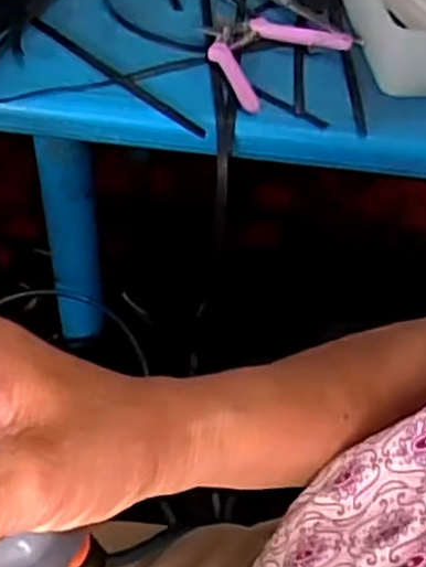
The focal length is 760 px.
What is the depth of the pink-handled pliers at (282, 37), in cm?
73.2
